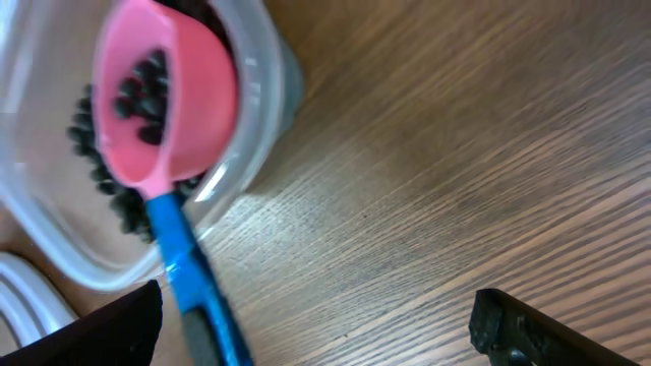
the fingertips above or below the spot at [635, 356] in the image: Above.
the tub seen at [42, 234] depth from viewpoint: 16.3 cm.
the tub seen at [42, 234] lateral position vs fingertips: Left 14.0 cm.
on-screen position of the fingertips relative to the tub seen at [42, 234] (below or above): Below.
